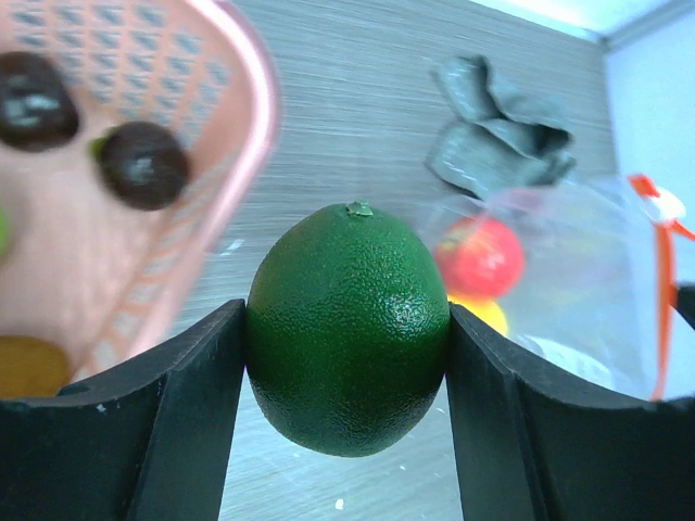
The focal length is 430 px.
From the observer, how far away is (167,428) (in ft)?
0.268

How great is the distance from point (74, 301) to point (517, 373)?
0.341 metres

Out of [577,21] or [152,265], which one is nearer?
[152,265]

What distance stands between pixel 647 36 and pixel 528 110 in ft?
1.242

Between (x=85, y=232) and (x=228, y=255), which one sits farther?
(x=228, y=255)

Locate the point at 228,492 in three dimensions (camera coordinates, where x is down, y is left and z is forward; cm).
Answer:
(20.0, 10.4, 36.6)

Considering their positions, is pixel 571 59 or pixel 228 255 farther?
pixel 571 59

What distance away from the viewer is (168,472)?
0.083 metres

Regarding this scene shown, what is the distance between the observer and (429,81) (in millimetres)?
529

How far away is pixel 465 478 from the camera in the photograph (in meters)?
0.112

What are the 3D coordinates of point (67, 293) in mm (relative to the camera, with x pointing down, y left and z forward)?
(24, 214, 321)

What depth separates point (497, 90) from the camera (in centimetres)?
56.5

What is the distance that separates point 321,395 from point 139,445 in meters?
0.050

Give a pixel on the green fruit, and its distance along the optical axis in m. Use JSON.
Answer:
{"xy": [348, 331], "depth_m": 0.109}

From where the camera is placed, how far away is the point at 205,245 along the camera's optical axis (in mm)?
216

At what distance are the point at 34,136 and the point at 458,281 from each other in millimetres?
350

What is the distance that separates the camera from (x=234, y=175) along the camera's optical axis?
0.728ft

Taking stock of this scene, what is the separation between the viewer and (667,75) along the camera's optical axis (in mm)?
702
